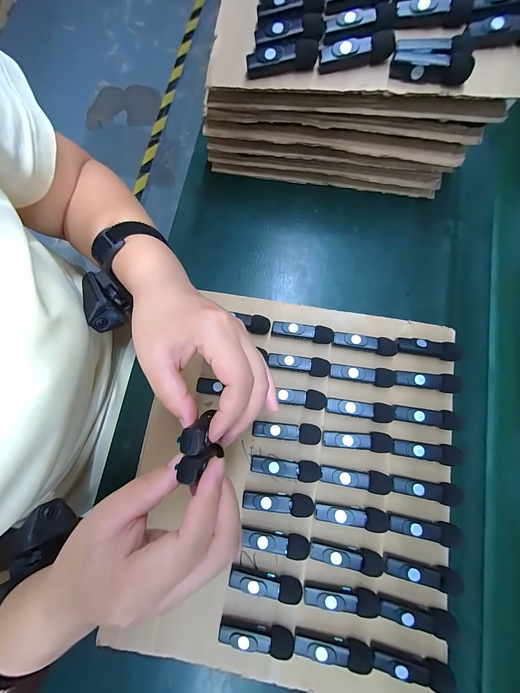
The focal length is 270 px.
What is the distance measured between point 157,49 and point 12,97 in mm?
1780

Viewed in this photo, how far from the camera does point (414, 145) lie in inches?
11.52

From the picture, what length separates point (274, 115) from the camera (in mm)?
288

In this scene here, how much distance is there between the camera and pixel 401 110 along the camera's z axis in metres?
0.260

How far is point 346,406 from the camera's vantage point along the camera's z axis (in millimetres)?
267

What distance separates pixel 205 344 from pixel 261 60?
0.897 feet

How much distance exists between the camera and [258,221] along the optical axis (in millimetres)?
356

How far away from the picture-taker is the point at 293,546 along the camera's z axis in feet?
0.810

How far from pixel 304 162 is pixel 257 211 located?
0.260 feet

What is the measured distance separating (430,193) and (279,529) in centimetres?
42.8

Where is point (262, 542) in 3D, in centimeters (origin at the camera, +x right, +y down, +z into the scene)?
(0.2, 17.7, 24.3)

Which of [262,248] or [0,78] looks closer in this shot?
[0,78]

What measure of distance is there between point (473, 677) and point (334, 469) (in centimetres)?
23.7

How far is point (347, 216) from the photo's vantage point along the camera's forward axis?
350mm

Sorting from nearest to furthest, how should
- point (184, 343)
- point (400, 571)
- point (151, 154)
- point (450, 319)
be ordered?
point (184, 343)
point (400, 571)
point (450, 319)
point (151, 154)

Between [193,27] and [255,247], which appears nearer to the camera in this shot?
[255,247]

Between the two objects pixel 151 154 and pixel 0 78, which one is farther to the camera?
pixel 151 154

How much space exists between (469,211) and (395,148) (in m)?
0.134

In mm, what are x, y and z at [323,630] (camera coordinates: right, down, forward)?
(56, 253, 240)

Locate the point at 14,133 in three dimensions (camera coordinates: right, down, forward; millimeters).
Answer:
(-175, -153, 193)

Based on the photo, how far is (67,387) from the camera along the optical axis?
0.724ft

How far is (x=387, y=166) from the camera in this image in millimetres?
316

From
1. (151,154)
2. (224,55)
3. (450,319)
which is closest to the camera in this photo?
(224,55)
